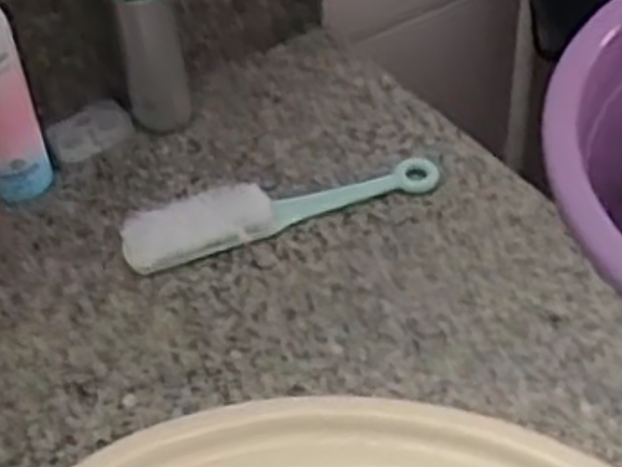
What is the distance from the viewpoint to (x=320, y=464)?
21.38 inches

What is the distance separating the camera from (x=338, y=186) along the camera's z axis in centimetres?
68.9

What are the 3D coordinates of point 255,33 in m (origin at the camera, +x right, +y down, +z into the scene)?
(-0.043, -0.152, 0.790)

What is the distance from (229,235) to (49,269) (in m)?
0.117

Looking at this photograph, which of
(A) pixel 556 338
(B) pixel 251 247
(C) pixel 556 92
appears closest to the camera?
(A) pixel 556 338

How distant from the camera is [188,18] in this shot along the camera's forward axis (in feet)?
2.470

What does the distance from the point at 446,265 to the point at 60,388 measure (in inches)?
9.44

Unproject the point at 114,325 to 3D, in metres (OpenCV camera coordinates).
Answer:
(-0.117, 0.055, 0.620)

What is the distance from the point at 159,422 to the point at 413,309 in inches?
6.38

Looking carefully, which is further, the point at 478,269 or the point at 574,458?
the point at 478,269

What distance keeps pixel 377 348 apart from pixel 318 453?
81 millimetres

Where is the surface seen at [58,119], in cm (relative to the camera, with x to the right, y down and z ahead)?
(-18.0, -8.1, 73.7)

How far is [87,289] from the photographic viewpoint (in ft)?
2.110

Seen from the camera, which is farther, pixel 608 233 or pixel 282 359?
pixel 608 233

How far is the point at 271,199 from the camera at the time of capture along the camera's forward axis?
2.199 feet

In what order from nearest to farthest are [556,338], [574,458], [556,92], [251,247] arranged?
[574,458] < [556,338] < [251,247] < [556,92]

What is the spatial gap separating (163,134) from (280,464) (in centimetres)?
28.4

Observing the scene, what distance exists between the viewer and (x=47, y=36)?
0.691 m

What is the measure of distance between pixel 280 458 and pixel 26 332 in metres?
0.183

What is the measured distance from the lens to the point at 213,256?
654mm

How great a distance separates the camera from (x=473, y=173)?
69.4 centimetres

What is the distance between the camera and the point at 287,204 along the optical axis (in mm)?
672

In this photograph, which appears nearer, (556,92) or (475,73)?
(556,92)
